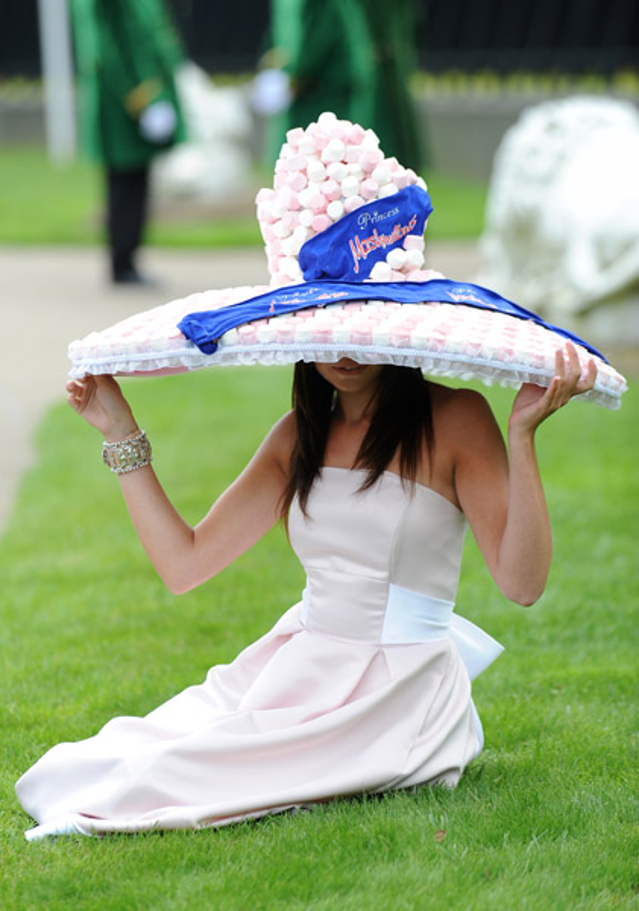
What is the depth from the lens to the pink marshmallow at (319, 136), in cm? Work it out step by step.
Opposite edges: (308, 126), (324, 148)
Actual size across the view ≈ 5.1 cm
Apparent size = sqrt((324 - 308)^2 + (148 - 126)^2) = 27 px
Focal length ≈ 3070 px
Distance = focal length * actual size / apparent size = 3070 * 5.1 / 27 = 579.9 cm
